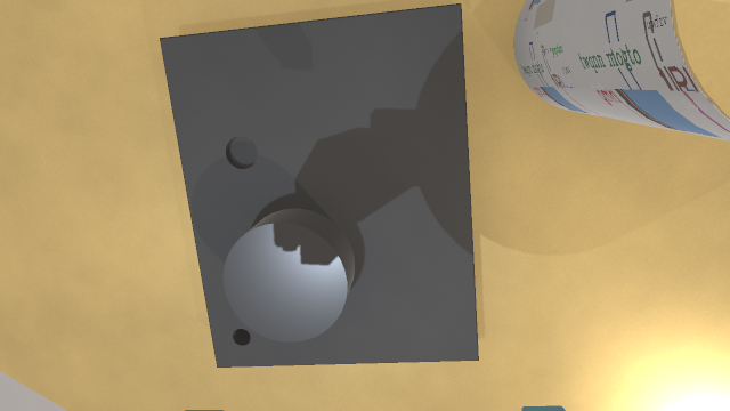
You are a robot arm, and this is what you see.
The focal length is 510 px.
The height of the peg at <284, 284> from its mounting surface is 2.2 centimetres.
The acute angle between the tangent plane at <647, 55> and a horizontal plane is 90 degrees.
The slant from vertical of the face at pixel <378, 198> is 90 degrees.
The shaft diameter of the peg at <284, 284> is 4.6 centimetres.
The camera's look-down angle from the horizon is 75 degrees.
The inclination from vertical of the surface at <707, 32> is 45 degrees.
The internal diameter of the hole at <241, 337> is 0.8 centimetres.
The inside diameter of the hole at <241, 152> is 1.3 centimetres.
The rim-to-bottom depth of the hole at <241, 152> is 0.4 centimetres.
